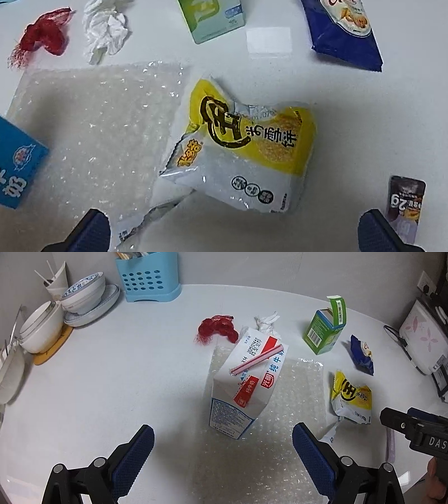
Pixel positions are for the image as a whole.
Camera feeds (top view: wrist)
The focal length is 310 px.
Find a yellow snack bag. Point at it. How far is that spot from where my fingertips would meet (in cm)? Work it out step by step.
Where the fingertips would meet: at (239, 214), depth ≈ 12.9 cm
Yellow snack bag: at (246, 150), depth ≈ 20.6 cm
Forward = object depth − fingertip depth = 20.6 − 12.9 = 7.7 cm
Right of the fingertips ≈ 0.5 cm
Down from the fingertips ≈ -2.3 cm
Distance = √(forward² + right² + down²) = √(7.7² + 0.5² + (-2.3)²) = 8.1 cm
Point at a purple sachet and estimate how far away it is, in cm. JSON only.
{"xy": [404, 203], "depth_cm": 18.1}
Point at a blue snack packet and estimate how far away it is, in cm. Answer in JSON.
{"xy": [338, 21], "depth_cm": 20.8}
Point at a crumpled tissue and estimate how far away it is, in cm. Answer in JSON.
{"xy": [106, 21], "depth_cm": 27.4}
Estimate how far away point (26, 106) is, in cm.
26.6
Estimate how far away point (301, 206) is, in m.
0.196
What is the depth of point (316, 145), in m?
0.212
